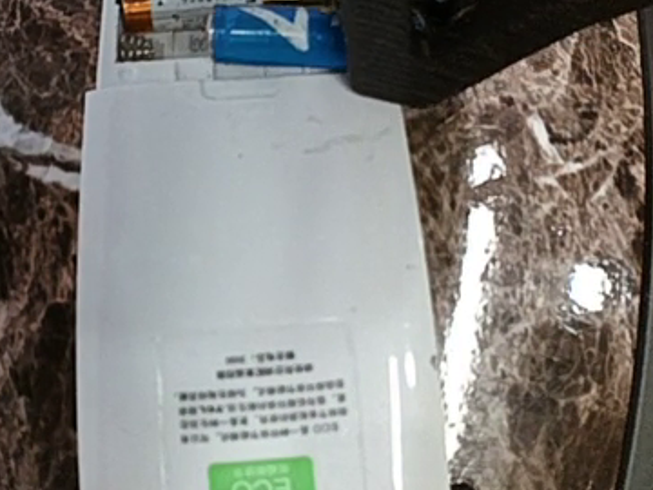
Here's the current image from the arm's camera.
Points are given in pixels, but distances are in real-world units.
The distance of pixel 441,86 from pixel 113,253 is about 5.8 cm.
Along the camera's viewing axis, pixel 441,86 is 9.6 cm out.
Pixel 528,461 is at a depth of 10.7 cm.
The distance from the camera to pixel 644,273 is 11.8 cm.
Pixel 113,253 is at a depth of 9.1 cm.
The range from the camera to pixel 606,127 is 12.5 cm.
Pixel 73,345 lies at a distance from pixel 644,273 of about 11.2 cm.
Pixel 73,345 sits 10.4 cm from the camera.
